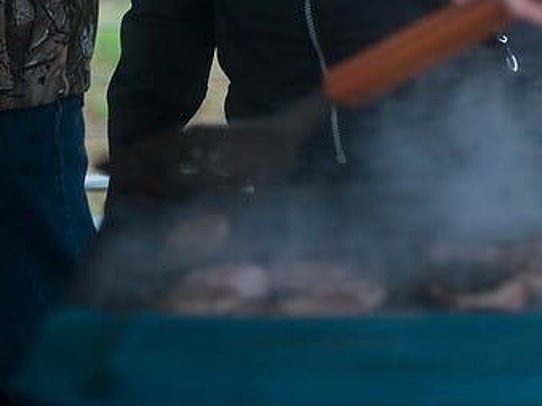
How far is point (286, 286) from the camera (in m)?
4.965
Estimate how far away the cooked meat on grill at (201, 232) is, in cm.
509.1
